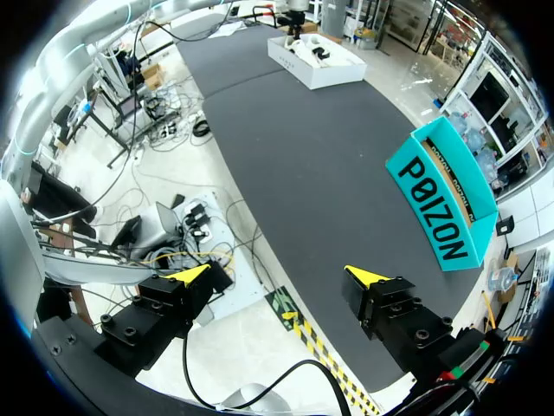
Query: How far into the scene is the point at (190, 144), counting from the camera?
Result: 1448 mm.
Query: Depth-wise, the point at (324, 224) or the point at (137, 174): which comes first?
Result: The point at (324, 224).
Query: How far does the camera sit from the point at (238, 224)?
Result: 1220 mm.
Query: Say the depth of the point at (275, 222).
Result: 440 mm.
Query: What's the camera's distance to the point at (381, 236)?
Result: 419 mm.
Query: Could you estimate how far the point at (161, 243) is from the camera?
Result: 929 mm.
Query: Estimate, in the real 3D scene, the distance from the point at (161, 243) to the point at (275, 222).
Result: 876 mm.
